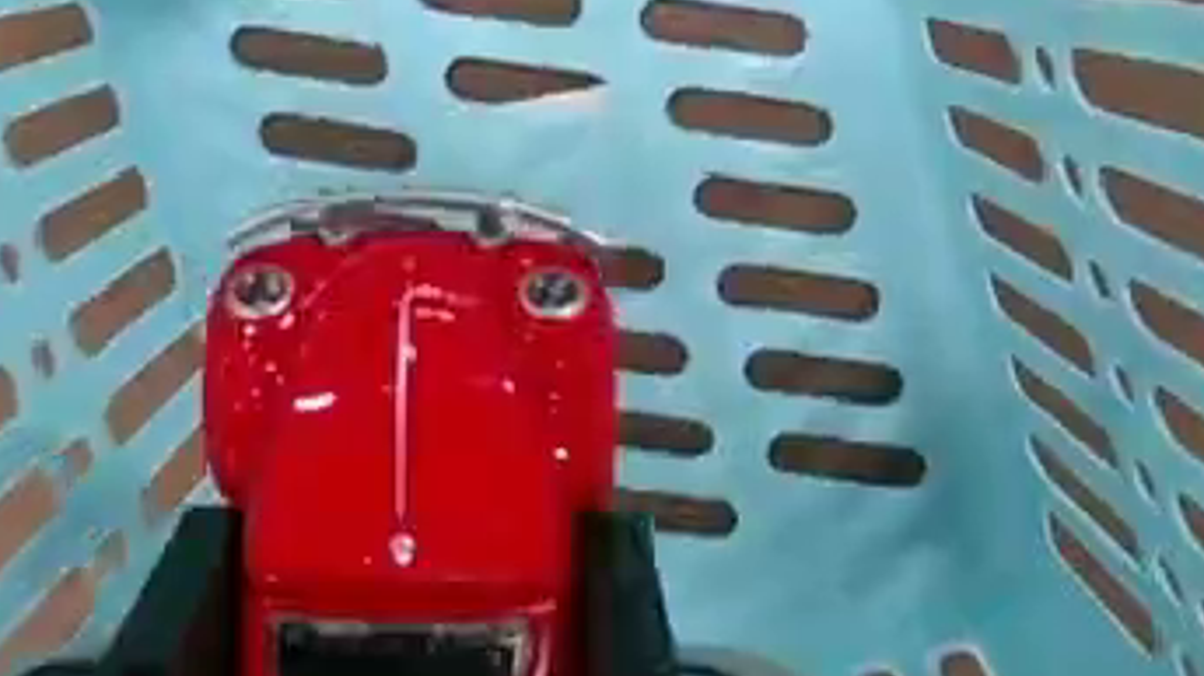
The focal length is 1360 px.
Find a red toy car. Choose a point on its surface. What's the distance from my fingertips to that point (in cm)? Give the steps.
Where the fingertips would meet: pixel (420, 579), depth ≈ 15.6 cm
Red toy car: pixel (407, 471), depth ≈ 13.1 cm
Ahead = object depth - fingertip depth = 13.1 - 15.6 = -2.5 cm
Right of the fingertips ≈ 0.0 cm
Down from the fingertips ≈ -1.9 cm
Total distance = √(ahead² + right² + down²) = √((-2.5)² + 0.0² + (-1.9)²) = 3.1 cm
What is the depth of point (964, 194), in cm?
29.5
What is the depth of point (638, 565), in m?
0.13
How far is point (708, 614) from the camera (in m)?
0.34
